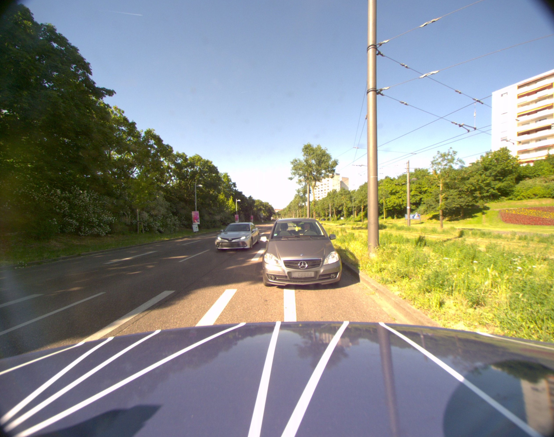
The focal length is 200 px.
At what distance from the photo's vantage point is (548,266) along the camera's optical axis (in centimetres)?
579

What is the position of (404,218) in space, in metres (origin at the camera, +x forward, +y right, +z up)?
(47.82, 30.60, 0.00)

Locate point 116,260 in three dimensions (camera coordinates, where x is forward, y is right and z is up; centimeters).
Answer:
(959, -765, -199)

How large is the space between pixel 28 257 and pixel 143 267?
689cm

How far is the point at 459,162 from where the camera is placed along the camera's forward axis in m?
17.6

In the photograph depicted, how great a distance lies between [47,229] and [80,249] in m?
1.85

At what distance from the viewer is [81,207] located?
1476cm

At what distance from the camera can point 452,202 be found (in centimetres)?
3191

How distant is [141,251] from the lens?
1237 cm

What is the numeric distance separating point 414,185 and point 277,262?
5657 centimetres

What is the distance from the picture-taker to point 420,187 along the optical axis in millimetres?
45954

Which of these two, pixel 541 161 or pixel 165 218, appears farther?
pixel 541 161

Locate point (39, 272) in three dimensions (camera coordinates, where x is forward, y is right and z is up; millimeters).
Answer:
(7639, -8994, -2035)

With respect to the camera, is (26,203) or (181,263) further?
(26,203)

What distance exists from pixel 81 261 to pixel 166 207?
53.8 feet

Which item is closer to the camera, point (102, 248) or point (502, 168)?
point (102, 248)

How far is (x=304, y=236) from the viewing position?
19.5ft

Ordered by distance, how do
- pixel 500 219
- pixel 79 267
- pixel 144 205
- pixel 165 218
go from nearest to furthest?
pixel 79 267
pixel 144 205
pixel 165 218
pixel 500 219

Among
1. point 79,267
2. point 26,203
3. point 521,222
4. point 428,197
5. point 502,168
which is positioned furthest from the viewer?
point 428,197

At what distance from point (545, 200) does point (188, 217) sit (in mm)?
55347

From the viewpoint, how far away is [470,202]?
1232 inches

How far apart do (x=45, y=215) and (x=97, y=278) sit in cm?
1100

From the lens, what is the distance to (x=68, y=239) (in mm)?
13400
